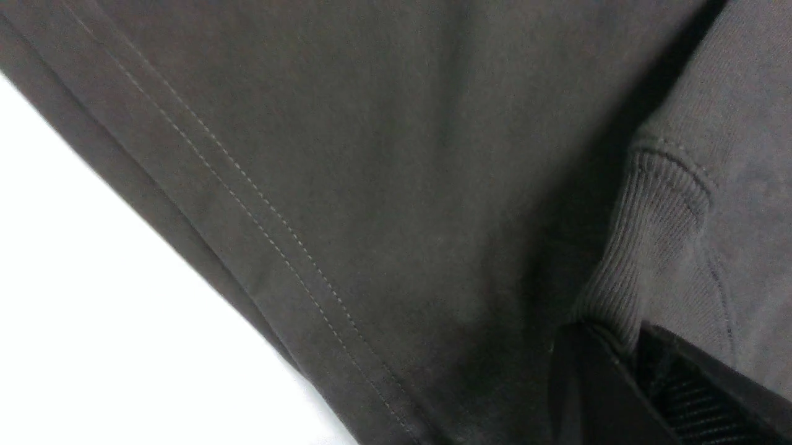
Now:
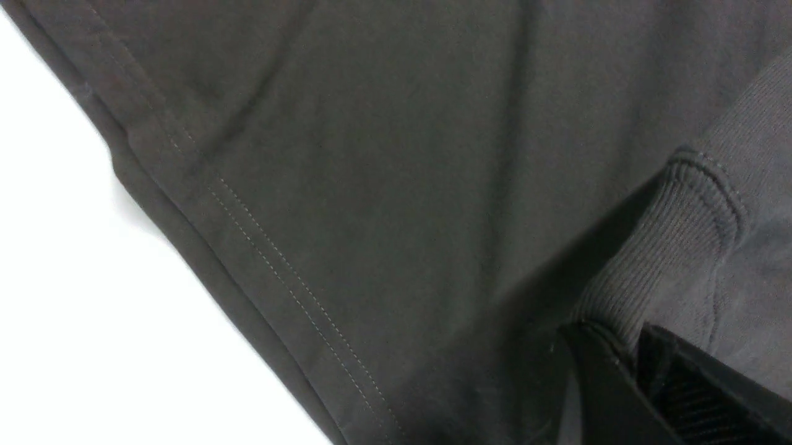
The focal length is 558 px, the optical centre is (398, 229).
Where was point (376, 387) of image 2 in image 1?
[293, 246]
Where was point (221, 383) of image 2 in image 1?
[70, 251]
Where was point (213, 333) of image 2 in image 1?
[48, 181]
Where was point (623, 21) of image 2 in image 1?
out of view
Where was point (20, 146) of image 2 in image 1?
out of view
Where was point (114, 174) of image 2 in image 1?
out of view
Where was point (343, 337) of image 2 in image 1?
[240, 180]
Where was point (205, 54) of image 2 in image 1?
out of view
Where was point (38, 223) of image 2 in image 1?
out of view
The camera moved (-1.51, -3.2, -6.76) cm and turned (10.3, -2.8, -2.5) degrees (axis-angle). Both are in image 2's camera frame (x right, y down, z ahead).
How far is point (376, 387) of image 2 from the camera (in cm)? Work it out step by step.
In image 1: (293, 246)
Lens distortion: small
Without the rotation = (293, 246) rotated by (-10.3, 2.8, 2.5) degrees = (316, 343)
Disparity in x = 316 − 376 = -60 px
Pixels from centre = 316 − 398 = -82 px
Depth = (focal length × move right − pixels from centre × move ahead) / disparity = (558 × (-1.51) − (-82) × (-6.76)) / (-60) = (-842.58 − 554.32) / (-60) = -1396.9 / (-60) = 23.3 cm
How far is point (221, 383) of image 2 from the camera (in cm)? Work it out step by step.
In image 1: (70, 251)
Lens distortion: small
Without the rotation = (70, 251) rotated by (-10.3, 2.8, 2.5) degrees = (97, 337)
Disparity in x = 97 − 221 = -124 px
Pixels from centre = 97 − 398 = -301 px
Depth = (focal length × move right − pixels from centre × move ahead) / disparity = (558 × (-1.51) − (-301) × (-6.76)) / (-124) = (-842.58 − 2034.76) / (-124) = -2877.34 / (-124) = 23.2 cm
